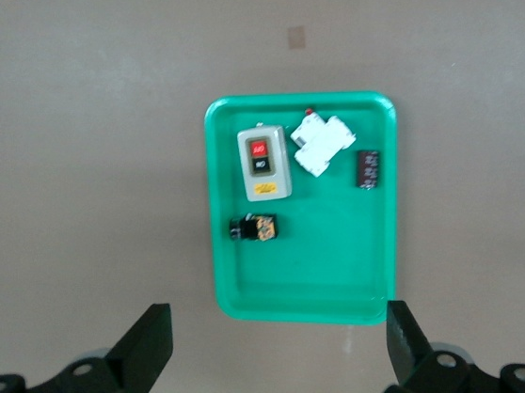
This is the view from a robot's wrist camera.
Input: How far laterally do the gripper fingers have to travel to be aligned with the green tray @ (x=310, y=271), in m? Digits only. Use signs: + is left.
Output: -0.02
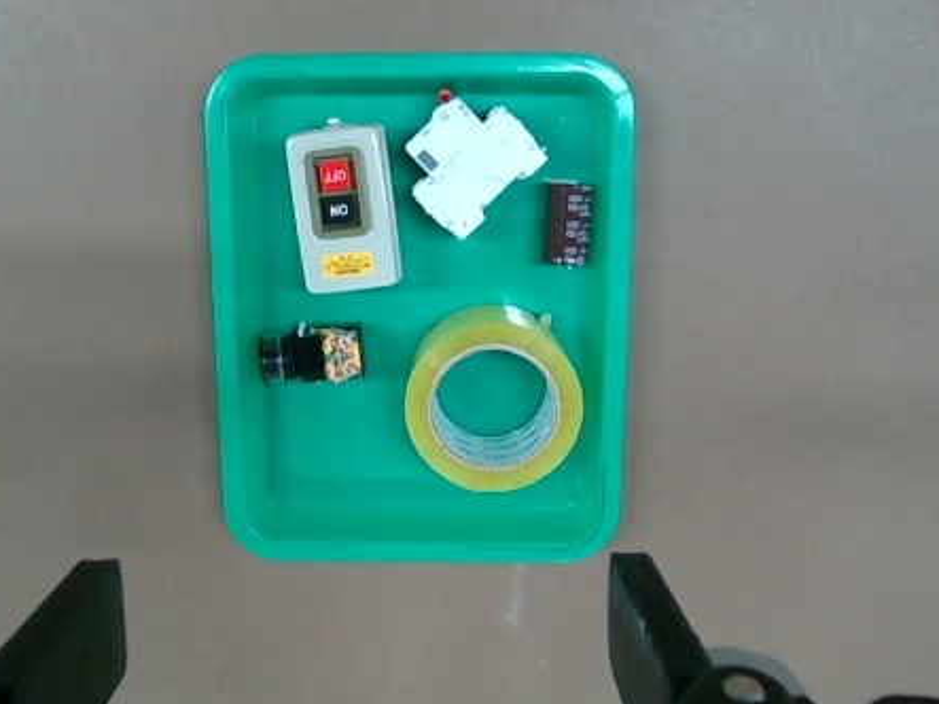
Input: How far laterally do the gripper fingers have to travel to be aligned with the green tray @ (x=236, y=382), in m? Digits only. Positive means left.
Output: 0.11
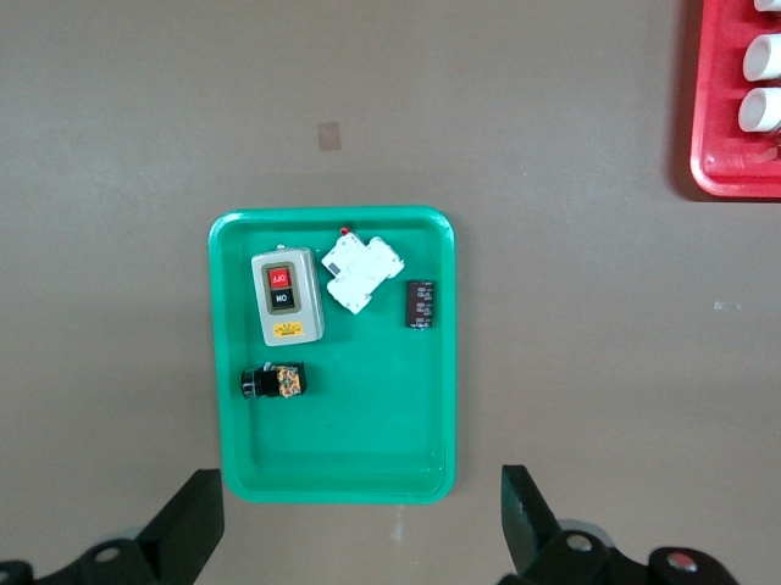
Input: How far laterally do the gripper fingers have to travel to be aligned with the green tray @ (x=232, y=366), in m? Digits only. Use signs: + is left.
Output: 0.17
